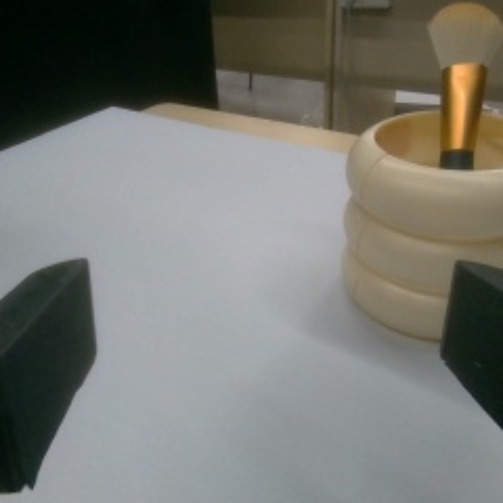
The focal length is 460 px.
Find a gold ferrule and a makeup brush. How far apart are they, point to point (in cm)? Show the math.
Gold ferrule: at (462, 76), depth ≈ 23.6 cm
Makeup brush: at (466, 28), depth ≈ 23.2 cm
Gap across the image ≈ 2.3 cm
Depth gap = 23.6 − 23.2 = 0.4 cm
Straight-line distance = √(gap across the image² + depth gap²) = √(2.3² + 0.4²) = 2.3 cm
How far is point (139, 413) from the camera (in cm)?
23.0
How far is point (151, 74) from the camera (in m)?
1.32
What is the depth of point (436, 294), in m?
0.22
